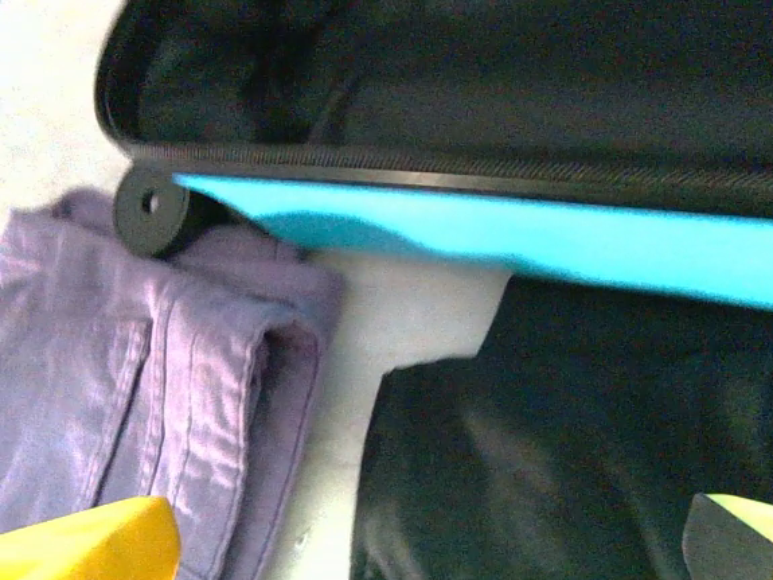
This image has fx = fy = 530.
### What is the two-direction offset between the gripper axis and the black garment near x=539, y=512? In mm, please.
right: 38 mm; down: 65 mm

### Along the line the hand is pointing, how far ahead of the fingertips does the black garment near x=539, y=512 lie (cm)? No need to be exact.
roughly 7 cm

